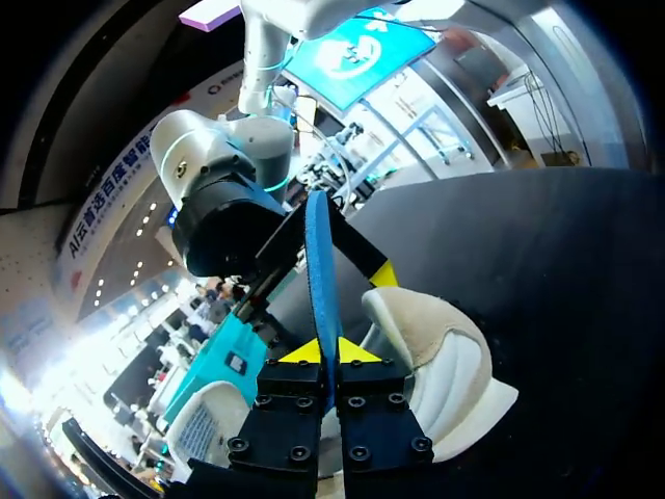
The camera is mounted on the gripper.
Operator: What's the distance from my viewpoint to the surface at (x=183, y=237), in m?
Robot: Somewhere near 0.11 m.
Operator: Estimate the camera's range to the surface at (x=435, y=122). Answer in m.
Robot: The camera is 2.19 m from the surface at (x=435, y=122).
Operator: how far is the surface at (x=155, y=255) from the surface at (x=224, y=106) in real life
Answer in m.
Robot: Somewhere around 4.58 m.
